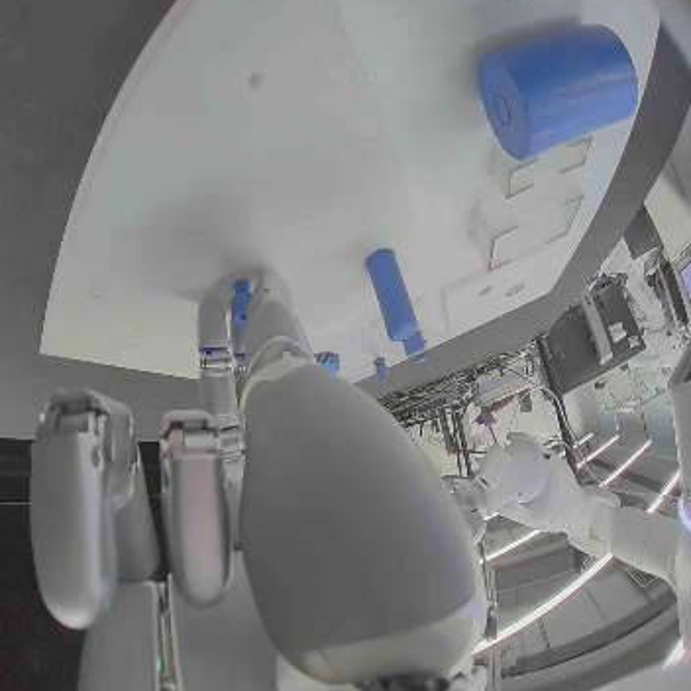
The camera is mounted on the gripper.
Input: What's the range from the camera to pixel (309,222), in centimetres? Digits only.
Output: 11.7
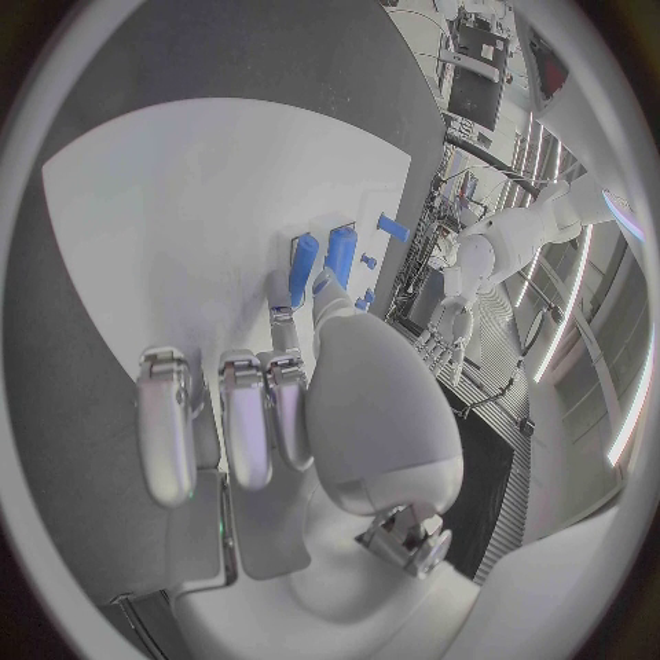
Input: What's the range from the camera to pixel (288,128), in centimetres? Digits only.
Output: 8.2
